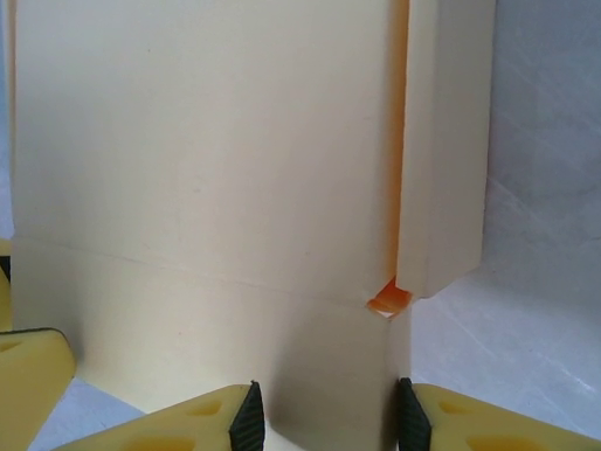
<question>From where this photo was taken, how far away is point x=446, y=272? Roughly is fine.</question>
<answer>About 9 centimetres</answer>
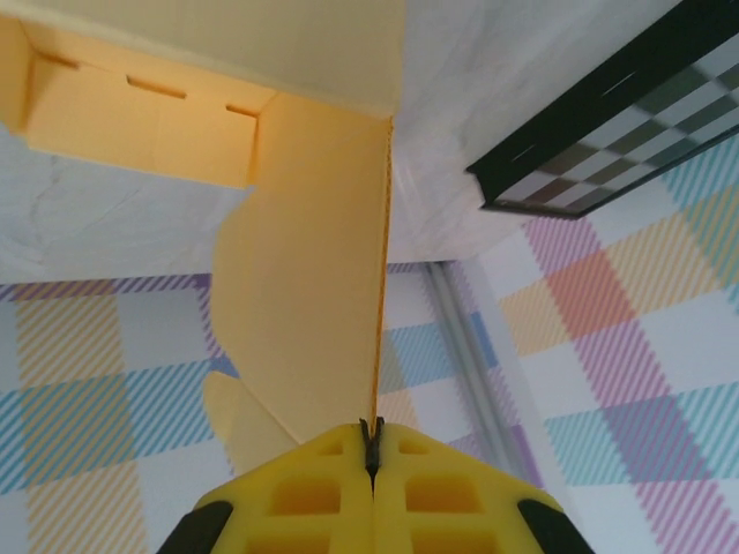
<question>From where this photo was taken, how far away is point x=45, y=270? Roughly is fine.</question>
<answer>About 38 centimetres</answer>
